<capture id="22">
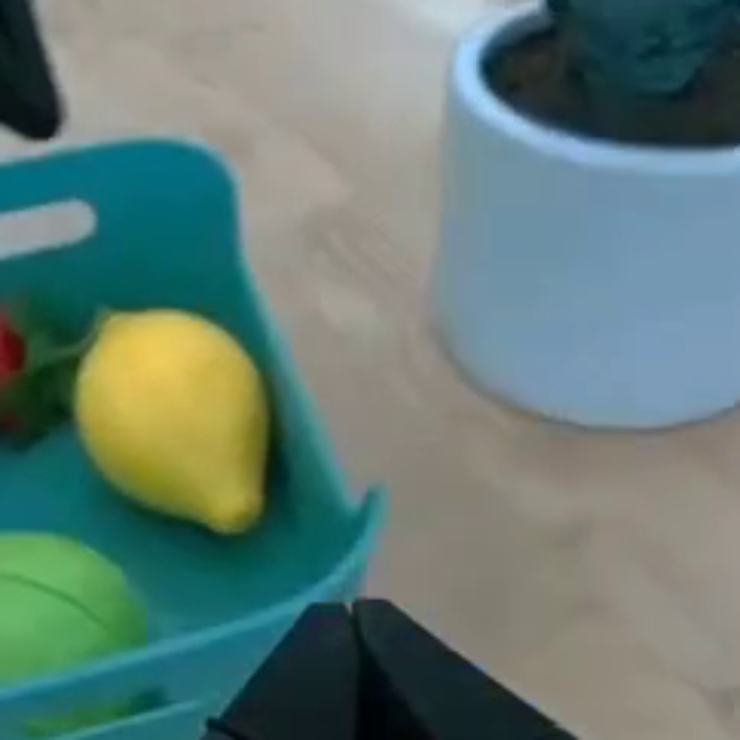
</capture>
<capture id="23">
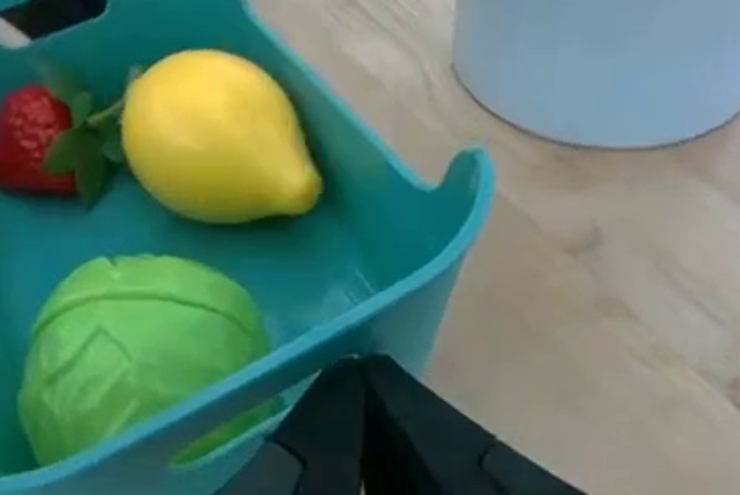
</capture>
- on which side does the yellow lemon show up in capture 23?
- left
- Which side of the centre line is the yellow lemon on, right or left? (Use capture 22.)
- left
